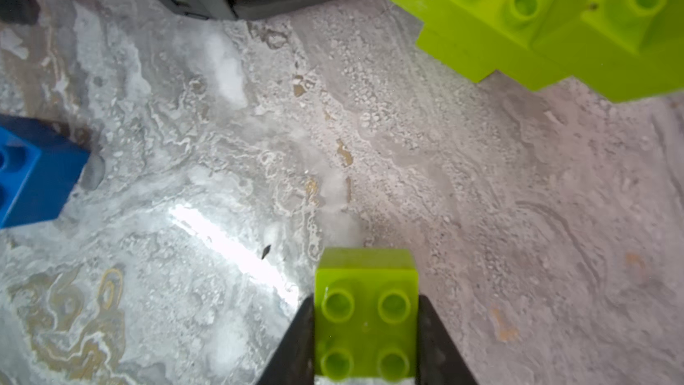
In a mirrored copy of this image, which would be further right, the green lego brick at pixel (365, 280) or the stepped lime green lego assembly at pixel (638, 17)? the green lego brick
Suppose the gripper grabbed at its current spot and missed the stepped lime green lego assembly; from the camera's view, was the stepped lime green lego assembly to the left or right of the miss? right
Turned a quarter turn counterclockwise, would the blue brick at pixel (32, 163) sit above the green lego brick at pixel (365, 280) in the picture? no
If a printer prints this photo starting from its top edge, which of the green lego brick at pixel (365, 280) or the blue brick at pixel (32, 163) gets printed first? the blue brick
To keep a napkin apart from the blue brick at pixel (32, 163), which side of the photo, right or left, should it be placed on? right
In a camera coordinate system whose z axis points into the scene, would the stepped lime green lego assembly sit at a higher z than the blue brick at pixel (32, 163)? no
